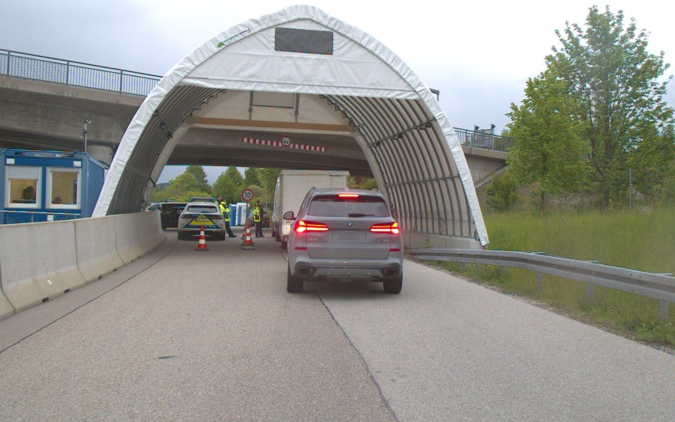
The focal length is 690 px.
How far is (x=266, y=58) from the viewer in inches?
740

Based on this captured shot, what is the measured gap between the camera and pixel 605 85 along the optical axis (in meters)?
33.3

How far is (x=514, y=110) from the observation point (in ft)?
99.3

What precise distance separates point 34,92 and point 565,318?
28.9m

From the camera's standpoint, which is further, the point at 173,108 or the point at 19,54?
the point at 19,54

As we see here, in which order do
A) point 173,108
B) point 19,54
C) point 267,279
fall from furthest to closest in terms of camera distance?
point 19,54, point 173,108, point 267,279

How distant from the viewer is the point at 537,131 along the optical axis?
2976 centimetres

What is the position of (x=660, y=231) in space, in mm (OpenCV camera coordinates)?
(6378, 383, 13345)

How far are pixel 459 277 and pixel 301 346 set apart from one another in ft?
26.5

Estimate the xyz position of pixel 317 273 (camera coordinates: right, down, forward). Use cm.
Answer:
(-31, 94, 1107)

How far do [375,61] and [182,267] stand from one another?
7.66 m

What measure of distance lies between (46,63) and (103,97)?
9.31 feet

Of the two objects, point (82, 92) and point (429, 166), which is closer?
point (429, 166)

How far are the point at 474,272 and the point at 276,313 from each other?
7.61 metres

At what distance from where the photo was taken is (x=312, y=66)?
18982 mm

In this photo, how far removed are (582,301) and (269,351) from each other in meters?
5.78

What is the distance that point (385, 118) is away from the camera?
82.4 ft

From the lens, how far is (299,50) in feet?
62.2

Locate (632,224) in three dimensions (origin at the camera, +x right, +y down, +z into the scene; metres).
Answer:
(6.81, 0.30, 15.64)

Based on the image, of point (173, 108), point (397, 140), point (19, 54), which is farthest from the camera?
point (19, 54)

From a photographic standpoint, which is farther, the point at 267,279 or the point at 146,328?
the point at 267,279

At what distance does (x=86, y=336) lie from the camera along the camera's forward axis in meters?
8.01

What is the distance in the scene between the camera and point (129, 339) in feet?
25.7
